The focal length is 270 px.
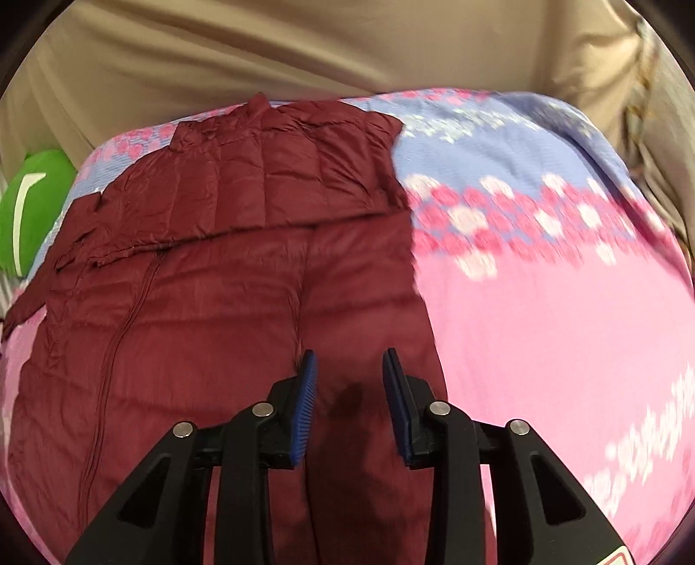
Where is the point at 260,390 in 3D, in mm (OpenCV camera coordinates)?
(-51, 56, 139)

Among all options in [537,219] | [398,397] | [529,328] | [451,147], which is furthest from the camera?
[451,147]

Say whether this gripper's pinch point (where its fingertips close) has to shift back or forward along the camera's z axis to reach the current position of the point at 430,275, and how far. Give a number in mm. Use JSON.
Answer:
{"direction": "forward", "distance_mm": 79}

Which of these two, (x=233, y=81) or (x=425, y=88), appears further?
(x=425, y=88)

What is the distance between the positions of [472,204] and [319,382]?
0.229m

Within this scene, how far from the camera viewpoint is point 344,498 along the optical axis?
0.101m

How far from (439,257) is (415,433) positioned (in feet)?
0.572

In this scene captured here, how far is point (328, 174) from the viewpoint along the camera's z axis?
0.252 metres

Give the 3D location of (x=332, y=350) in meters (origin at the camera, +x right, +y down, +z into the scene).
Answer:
(-0.010, 0.034, 0.152)

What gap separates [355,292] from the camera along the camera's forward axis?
0.176 metres

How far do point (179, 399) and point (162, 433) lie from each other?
27 millimetres

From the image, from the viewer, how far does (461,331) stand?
176mm

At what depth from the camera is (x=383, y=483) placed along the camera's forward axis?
10.4cm

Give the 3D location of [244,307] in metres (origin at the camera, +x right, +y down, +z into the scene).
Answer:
(-0.074, 0.011, 0.177)

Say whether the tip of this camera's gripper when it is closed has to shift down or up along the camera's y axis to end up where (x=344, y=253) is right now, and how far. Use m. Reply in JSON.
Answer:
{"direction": "up", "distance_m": 0.066}

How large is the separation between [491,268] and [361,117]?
0.236m

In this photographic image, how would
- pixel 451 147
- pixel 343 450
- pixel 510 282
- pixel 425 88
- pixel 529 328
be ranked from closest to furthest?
1. pixel 343 450
2. pixel 529 328
3. pixel 510 282
4. pixel 451 147
5. pixel 425 88

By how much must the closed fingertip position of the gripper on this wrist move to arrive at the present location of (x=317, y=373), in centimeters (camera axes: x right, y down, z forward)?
(-1.9, 0.9, 1.6)

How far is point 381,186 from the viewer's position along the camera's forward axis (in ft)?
0.798

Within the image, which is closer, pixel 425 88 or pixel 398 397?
pixel 398 397

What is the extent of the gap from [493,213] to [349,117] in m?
0.209

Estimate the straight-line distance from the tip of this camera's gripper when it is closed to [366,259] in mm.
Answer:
89

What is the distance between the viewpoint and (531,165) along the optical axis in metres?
0.269

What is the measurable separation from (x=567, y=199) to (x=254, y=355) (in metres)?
0.380

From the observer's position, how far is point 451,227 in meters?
0.236

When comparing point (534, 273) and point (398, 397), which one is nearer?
point (398, 397)

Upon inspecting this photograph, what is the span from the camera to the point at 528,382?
146 mm
